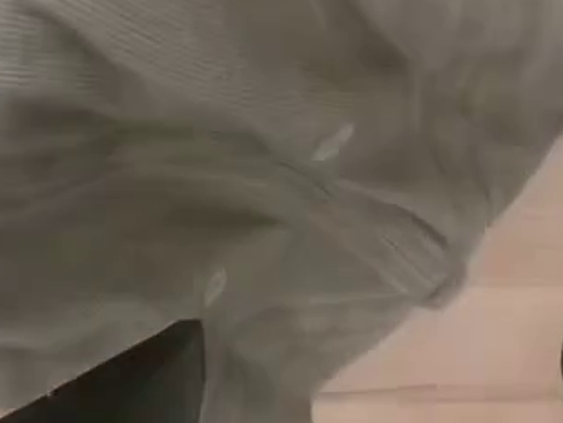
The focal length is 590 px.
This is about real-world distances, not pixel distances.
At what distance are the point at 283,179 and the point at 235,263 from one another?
2.4 cm

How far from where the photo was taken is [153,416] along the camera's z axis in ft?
0.265

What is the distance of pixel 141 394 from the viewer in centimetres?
7.7

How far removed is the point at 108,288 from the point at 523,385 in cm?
14.3

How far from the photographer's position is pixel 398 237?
0.146 metres

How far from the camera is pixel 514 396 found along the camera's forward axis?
0.199 m

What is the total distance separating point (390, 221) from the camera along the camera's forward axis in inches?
5.68

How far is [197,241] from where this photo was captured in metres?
0.145

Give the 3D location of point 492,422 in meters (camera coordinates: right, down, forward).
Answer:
(0.077, 0.077, 0.205)

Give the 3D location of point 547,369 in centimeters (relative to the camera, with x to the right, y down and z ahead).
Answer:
(9.2, 5.4, 19.3)

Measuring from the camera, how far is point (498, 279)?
0.176 meters

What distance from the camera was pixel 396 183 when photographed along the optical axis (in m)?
0.140

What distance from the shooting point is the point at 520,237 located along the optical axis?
0.553 feet

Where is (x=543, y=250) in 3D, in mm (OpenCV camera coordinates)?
(79, 12, 171)
